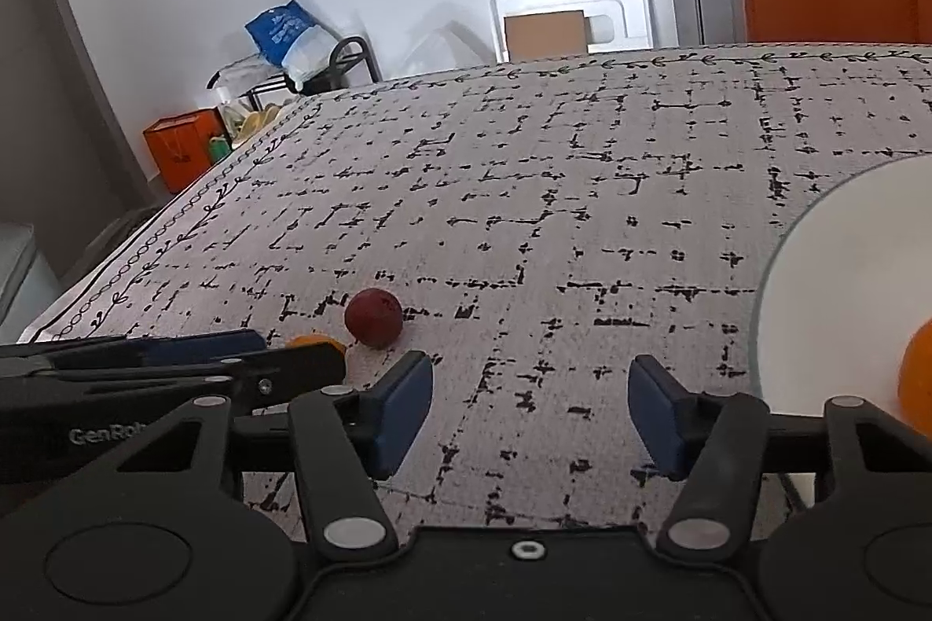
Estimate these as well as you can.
Q1. If the left and right halves of the photo were swapped, would the part of the white plate at (x=924, y=235) end up in the left half?
A1. yes

Q2. Would cropping away the right half of the photo leave the part of the white plate at (x=924, y=235) in it?
A2. no

